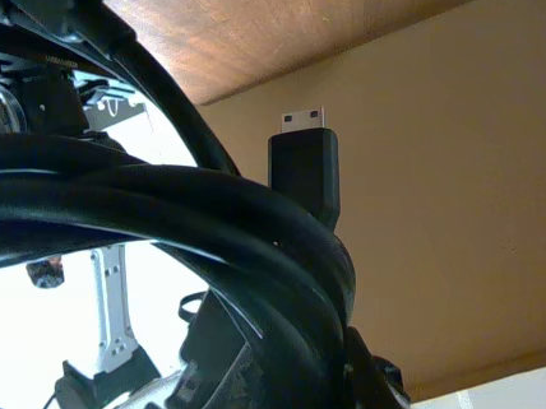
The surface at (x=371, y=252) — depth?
36.4 inches
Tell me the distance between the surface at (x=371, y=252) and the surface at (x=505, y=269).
11.6 inches
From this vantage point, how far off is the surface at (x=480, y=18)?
32.5 inches
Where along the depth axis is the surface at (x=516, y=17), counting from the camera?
31.9 inches
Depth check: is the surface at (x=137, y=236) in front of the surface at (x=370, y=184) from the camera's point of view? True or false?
True
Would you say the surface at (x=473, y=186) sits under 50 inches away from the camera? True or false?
True
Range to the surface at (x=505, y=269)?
34.1 inches
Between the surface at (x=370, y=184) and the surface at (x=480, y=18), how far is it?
16.5 inches
